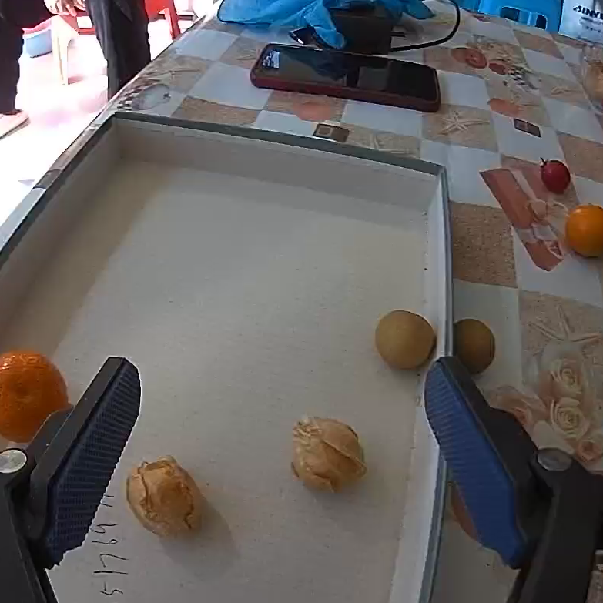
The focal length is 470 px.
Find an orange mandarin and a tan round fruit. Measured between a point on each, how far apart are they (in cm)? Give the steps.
Orange mandarin: pixel (21, 395), depth ≈ 15.4 cm
Tan round fruit: pixel (405, 339), depth ≈ 19.3 cm
Difference in the image plane ≈ 15.2 cm
Depth difference = 19.3 - 15.4 = 3.9 cm
Total distance = √(difference in the image plane² + depth difference²) = √(15.2² + 3.9²) = 15.7 cm
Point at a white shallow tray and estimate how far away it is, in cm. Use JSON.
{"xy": [286, 156], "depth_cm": 27.7}
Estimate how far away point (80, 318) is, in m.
0.216
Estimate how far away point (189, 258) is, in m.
0.246
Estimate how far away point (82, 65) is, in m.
1.515
